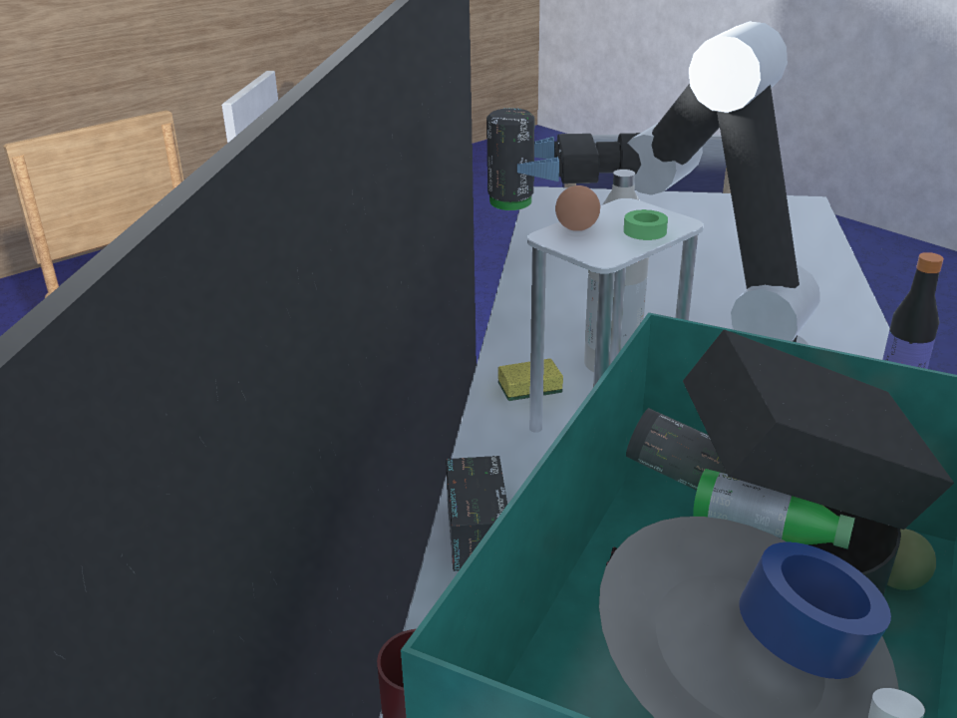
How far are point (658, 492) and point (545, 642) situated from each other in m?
0.30

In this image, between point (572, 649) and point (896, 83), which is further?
point (896, 83)

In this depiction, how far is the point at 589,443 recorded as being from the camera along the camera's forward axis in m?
1.04

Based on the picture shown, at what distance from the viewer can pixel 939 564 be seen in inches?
42.87

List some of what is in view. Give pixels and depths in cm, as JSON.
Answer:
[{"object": "bottle", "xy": [916, 317], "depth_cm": 129.2}, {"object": "sponge", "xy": [519, 380], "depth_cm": 139.7}]

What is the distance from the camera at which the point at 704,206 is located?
81.07 inches

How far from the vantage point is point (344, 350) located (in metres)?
1.19

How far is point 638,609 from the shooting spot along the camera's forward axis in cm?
79.9

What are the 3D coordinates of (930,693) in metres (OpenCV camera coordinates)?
(0.446, 0.330, 0.934)

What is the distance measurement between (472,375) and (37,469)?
1857 millimetres

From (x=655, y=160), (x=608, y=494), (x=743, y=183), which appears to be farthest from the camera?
(x=655, y=160)

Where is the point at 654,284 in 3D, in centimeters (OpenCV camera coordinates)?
(32.2, -13.6, 173.4)

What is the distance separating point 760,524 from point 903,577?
22.6 cm

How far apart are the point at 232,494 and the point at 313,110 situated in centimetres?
42.2

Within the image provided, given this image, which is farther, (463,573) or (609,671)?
(609,671)

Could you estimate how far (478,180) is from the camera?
4.45m

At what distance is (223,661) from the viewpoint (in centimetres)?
84.8

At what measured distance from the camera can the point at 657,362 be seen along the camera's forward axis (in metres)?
1.19
